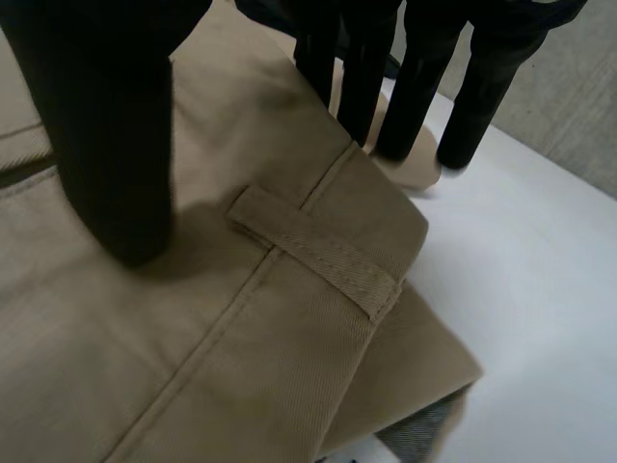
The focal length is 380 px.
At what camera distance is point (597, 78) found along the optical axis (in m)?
0.45

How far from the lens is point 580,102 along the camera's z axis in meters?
0.46

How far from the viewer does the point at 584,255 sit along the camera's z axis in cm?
27.2

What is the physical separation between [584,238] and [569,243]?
0.105 ft

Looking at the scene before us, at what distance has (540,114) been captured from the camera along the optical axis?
0.50 meters

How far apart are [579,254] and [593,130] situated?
0.27 meters

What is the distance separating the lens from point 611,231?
0.34 meters

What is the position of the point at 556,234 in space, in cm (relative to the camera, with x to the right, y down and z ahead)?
(19.0, 0.5, 28.4)

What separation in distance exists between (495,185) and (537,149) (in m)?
0.24

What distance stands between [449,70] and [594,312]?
478 mm

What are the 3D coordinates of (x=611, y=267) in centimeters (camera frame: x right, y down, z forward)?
(22.0, 2.8, 27.0)

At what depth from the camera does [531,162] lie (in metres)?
0.44

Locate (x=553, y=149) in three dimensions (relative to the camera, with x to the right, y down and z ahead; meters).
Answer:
(0.323, -0.103, 0.489)

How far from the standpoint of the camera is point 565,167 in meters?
0.48

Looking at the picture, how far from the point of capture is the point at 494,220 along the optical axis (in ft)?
0.88

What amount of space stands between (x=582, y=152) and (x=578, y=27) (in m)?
0.15

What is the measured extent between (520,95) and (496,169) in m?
0.22

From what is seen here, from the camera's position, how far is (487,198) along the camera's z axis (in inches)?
11.68
